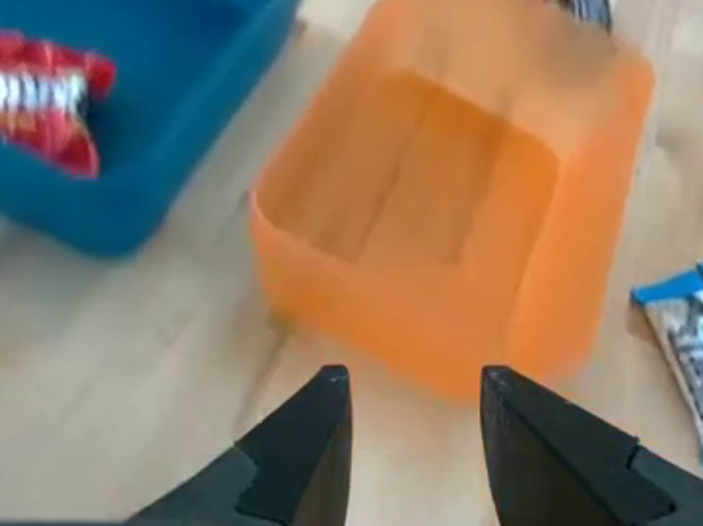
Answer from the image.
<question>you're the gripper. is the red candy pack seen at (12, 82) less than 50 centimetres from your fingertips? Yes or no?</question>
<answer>Yes.</answer>
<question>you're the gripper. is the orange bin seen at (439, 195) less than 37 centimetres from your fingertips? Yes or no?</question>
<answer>Yes.</answer>
